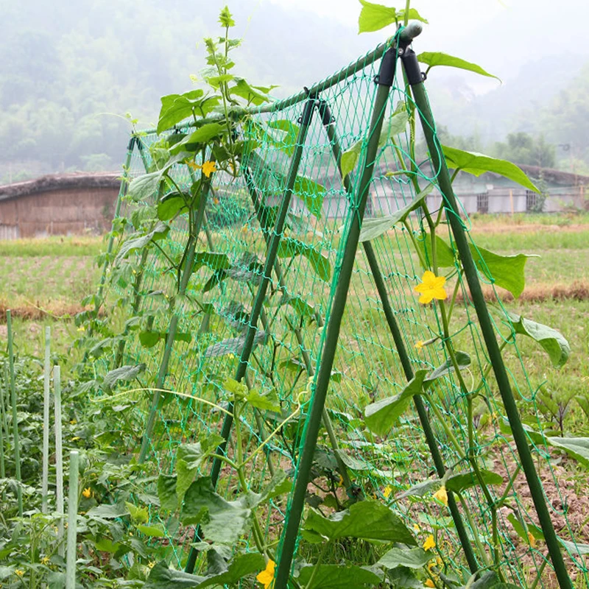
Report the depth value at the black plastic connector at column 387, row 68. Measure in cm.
266.2

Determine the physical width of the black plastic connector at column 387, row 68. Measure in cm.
3.5

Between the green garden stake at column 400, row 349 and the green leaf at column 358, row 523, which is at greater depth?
green garden stake

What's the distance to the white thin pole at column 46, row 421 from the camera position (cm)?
329.3

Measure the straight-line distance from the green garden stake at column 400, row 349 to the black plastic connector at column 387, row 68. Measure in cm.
88.8

